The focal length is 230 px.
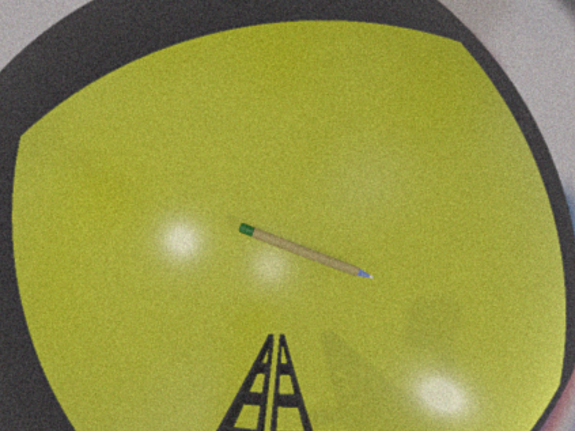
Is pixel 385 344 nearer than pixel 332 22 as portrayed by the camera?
Yes

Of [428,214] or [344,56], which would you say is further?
[344,56]

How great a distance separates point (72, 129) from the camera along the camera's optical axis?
0.769ft

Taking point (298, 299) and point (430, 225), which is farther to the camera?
point (430, 225)

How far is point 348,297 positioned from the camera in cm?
23.0

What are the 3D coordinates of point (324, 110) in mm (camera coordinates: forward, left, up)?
(280, -46, 136)

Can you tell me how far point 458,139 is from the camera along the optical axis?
30.9 cm

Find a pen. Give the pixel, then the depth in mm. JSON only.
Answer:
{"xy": [301, 250], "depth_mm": 225}

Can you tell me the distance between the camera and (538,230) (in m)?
0.31

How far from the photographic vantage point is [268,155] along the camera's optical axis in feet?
0.84

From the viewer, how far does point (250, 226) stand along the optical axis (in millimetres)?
226

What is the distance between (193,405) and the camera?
0.18 metres

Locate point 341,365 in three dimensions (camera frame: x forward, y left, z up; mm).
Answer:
(212, -59, -161)

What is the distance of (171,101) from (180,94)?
1.4 centimetres

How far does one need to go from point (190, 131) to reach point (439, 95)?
0.42m

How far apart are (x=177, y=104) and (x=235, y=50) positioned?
12.7cm

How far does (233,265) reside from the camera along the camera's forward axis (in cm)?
22.4

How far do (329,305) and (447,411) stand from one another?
0.939 ft
